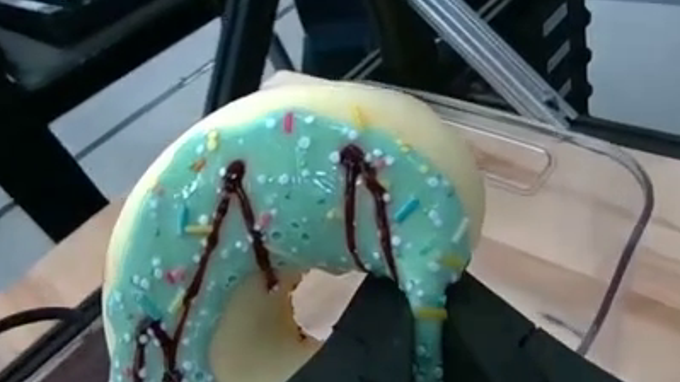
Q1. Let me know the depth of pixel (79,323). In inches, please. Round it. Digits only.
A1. 13

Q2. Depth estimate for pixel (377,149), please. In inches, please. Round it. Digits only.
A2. 3

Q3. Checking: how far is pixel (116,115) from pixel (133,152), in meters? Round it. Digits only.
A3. 0.36

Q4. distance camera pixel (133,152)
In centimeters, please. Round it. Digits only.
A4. 214

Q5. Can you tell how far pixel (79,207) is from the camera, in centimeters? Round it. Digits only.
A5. 64

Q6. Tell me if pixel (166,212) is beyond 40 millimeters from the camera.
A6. yes

